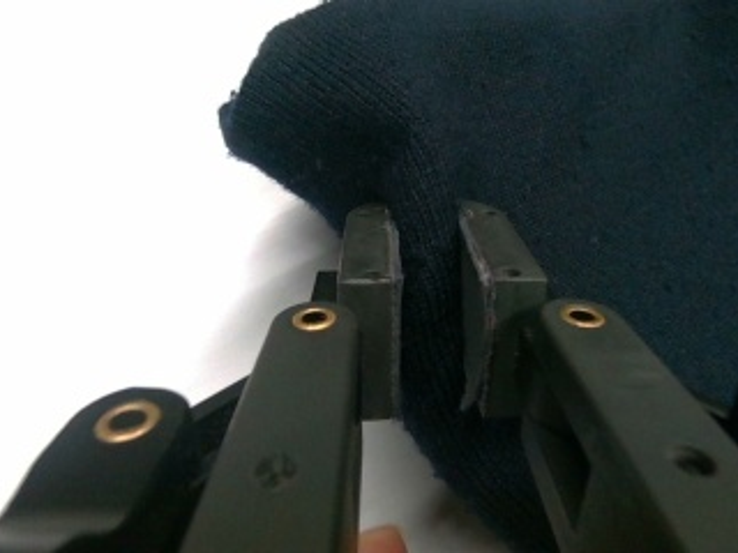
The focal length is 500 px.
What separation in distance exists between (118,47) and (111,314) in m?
0.110

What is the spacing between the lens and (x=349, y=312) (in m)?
0.080

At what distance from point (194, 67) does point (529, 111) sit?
0.399 ft

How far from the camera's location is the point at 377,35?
10.4 cm

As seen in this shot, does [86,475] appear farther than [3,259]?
No

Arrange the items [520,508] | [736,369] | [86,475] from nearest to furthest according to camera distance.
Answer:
[86,475]
[520,508]
[736,369]

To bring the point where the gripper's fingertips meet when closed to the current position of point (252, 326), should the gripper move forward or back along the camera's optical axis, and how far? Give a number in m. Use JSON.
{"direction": "forward", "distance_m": 0.032}

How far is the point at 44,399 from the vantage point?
0.124 meters

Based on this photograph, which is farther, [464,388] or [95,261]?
[95,261]

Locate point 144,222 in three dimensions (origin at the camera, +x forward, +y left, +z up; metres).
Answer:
(0.152, 0.066, 0.016)

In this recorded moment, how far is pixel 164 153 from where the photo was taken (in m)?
0.166

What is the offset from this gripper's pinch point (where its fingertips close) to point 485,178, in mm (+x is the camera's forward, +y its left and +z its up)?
(26, -21, 22)

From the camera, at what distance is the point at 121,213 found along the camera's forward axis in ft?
0.500

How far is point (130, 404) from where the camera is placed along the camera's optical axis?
6.4 cm

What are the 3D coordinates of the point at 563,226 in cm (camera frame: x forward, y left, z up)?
(14.9, -5.9, 1.5)

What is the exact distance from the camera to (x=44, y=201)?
15.1 centimetres

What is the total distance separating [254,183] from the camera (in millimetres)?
164

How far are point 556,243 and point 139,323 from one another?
11.9cm

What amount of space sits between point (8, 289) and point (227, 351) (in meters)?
0.060

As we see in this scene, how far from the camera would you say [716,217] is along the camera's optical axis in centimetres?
16.4

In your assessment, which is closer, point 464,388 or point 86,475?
point 86,475

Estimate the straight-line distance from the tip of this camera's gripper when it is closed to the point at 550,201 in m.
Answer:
0.065

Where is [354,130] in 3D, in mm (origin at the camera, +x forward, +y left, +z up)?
(104, 3, 30)

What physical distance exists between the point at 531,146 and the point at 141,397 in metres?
0.129

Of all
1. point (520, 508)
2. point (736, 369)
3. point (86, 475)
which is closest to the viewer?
point (86, 475)

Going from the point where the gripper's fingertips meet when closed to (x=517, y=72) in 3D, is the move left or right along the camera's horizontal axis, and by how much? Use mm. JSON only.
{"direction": "right", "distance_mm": 34}

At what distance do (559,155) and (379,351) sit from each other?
0.106 meters
